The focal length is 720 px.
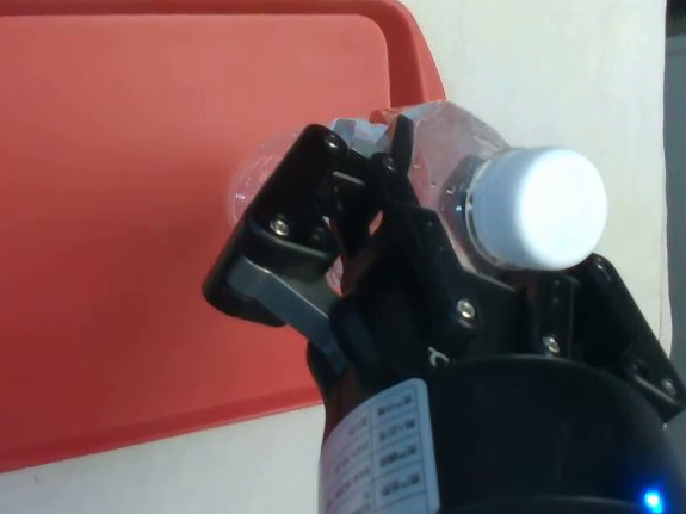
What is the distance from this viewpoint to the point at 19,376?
1.369ft

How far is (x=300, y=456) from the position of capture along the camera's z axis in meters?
0.494

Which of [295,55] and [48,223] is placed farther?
[295,55]

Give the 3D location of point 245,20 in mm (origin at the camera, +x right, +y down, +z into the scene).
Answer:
(-59, -143, 443)

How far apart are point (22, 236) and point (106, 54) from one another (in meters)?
0.113

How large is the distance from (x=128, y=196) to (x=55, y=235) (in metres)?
0.046

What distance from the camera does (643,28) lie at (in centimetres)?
55.8

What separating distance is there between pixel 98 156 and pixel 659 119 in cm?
42.2

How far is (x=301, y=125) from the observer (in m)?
0.463

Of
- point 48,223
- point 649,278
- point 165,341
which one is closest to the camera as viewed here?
point 48,223

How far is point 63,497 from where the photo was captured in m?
0.437

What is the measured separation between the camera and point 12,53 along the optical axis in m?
0.397

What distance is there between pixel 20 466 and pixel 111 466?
0.053 m

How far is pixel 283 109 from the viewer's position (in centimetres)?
45.8

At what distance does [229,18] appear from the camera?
439 millimetres

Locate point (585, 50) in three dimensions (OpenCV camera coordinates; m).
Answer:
(0.178, -0.152, 0.541)

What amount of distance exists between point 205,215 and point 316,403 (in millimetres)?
147

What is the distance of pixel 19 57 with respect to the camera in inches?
15.69

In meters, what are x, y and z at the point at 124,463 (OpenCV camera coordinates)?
(-0.135, 0.127, 0.448)

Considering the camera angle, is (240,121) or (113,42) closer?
(113,42)

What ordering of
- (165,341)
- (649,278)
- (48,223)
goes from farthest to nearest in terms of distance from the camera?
(649,278) > (165,341) > (48,223)

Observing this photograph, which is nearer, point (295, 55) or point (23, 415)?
point (23, 415)

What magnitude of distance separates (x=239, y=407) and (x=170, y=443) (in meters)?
0.048
